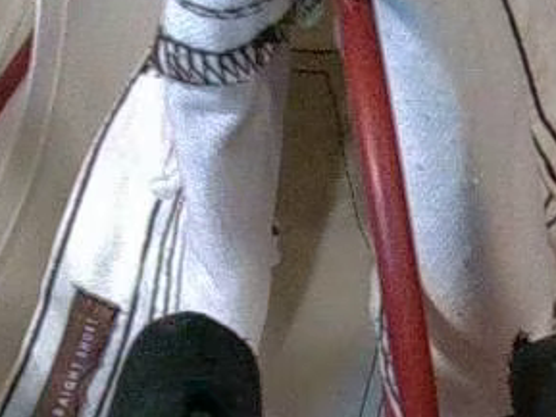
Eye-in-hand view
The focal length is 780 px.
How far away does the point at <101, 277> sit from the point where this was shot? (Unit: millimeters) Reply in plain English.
In this image, the depth of the point at <101, 277> is roughly 231 millimeters.

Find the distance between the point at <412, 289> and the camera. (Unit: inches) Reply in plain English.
In camera coordinates, the point at <412, 289> has a depth of 3.6 inches.

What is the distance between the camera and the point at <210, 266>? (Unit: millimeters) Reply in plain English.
The point at <210, 266> is at a depth of 162 millimeters.

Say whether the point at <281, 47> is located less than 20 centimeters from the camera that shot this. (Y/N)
Y.

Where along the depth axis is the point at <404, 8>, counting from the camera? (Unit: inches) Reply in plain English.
Looking through the camera, the point at <404, 8> is about 4.3 inches away.

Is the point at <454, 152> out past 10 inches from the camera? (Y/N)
N.

